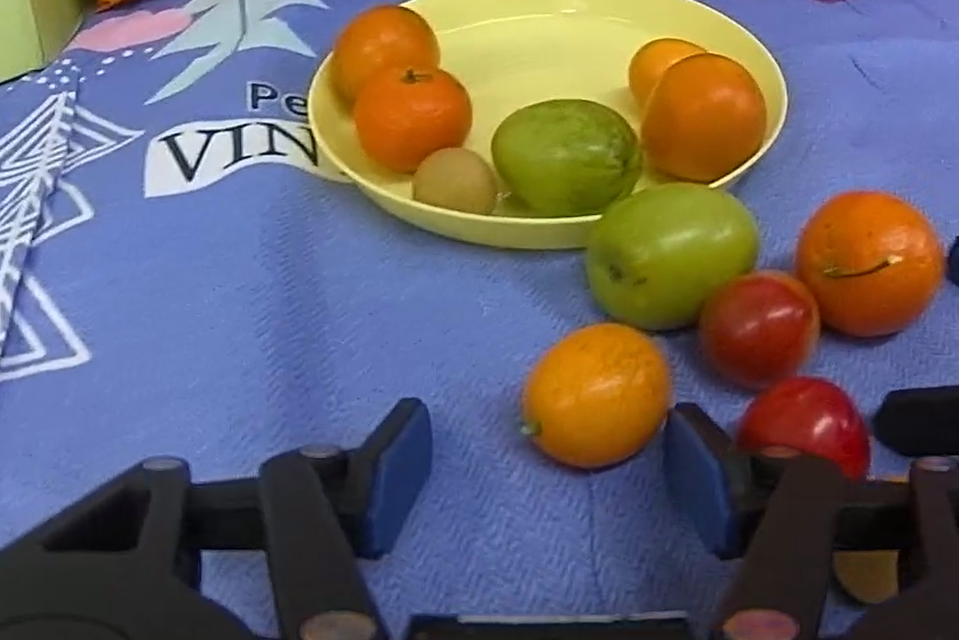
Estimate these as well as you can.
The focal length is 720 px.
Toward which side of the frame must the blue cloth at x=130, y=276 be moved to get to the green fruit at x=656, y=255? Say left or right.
right

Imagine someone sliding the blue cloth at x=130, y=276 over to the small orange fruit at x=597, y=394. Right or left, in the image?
right

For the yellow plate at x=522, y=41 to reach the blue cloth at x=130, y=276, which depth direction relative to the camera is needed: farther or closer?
closer

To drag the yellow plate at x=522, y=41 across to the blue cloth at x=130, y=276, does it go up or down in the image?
down

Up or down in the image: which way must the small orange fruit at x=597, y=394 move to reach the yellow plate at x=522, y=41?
up

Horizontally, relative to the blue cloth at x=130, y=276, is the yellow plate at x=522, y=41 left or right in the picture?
right

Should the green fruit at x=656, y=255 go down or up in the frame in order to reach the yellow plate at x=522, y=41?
up

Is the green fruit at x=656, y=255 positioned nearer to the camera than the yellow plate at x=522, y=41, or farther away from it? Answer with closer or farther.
closer

